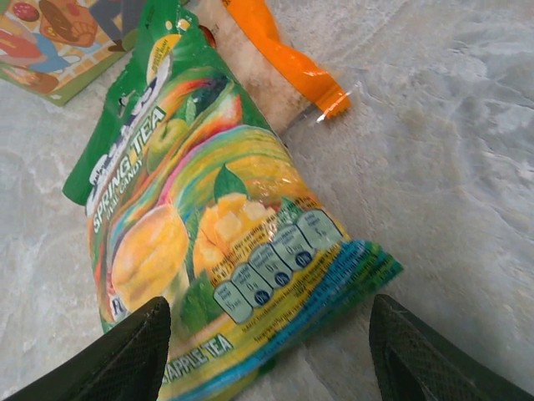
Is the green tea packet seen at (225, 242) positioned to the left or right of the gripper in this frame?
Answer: Left
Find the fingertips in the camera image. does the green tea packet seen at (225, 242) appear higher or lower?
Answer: Higher
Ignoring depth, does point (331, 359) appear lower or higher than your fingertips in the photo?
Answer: Lower
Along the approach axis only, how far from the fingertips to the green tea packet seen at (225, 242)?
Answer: 8 mm
